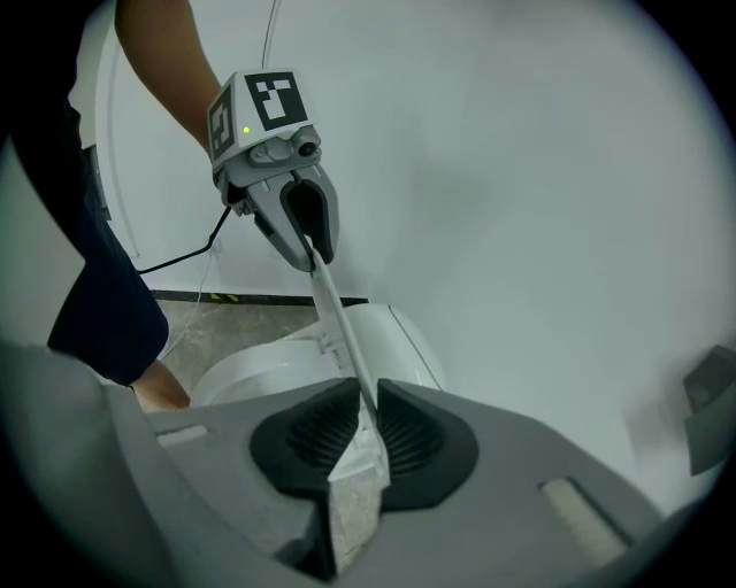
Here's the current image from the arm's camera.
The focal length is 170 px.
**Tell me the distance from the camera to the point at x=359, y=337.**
490 millimeters or so.

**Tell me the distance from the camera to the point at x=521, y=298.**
382 millimeters or so.

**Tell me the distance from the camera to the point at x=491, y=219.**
461 millimeters or so.

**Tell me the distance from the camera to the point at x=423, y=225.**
753 millimeters or so.

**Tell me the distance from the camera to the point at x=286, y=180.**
138 millimeters or so.

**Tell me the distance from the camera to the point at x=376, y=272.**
1120 millimeters or so.

